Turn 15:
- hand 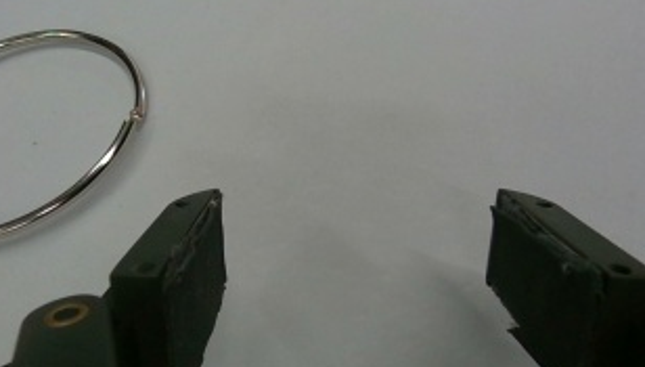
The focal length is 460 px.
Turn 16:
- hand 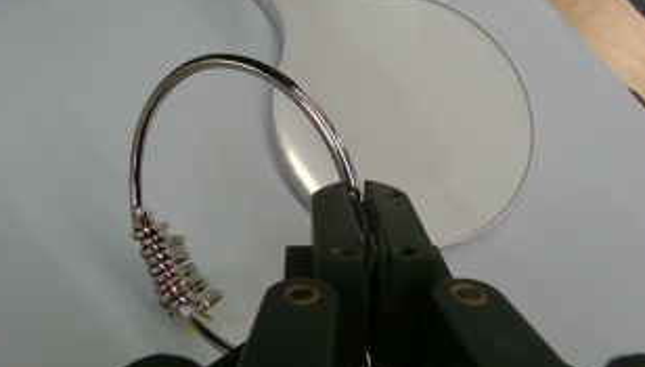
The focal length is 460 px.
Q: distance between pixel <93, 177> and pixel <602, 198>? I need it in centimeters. 31.9
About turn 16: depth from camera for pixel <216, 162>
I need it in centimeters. 26.4
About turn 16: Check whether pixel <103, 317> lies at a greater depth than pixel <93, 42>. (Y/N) N.
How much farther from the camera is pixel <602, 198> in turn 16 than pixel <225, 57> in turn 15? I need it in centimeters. 13.8
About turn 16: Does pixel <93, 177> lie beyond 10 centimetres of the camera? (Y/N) Y.
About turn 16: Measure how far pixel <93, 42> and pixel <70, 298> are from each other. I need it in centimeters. 14.8
